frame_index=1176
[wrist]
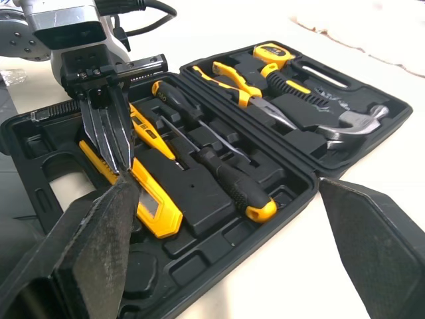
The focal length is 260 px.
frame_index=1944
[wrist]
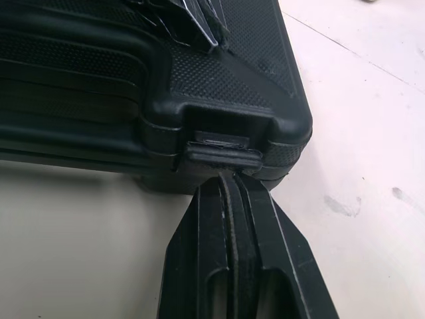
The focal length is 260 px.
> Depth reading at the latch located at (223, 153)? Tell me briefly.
About 9.6 cm from the camera.
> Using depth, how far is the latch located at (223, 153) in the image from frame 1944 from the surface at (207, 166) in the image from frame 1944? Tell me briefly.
Roughly 0.9 cm.
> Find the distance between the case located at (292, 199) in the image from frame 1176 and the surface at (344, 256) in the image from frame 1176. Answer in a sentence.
They're about 13.4 cm apart.
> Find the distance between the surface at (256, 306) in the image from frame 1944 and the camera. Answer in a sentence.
I'd estimate 5.7 cm.
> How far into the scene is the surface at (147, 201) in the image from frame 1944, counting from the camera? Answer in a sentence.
I'd say 12.5 cm.
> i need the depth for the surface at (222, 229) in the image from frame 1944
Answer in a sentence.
That's 6.3 cm.
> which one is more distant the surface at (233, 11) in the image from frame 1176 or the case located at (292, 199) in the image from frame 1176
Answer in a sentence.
I'd go with the surface at (233, 11) in the image from frame 1176.
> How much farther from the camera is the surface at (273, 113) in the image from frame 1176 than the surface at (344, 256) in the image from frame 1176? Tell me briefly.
Around 20.6 cm deeper.
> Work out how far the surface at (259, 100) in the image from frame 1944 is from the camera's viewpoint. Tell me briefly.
Looks like 9.5 cm.
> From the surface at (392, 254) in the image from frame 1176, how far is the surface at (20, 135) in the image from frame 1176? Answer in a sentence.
I get 29.0 cm.
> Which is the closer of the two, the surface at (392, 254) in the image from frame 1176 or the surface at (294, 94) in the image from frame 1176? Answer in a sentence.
The surface at (392, 254) in the image from frame 1176 is in front.
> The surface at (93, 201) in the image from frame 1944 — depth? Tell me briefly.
About 11.9 cm.
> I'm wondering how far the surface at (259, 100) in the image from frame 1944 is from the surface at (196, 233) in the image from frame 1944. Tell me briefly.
Roughly 5.6 cm.
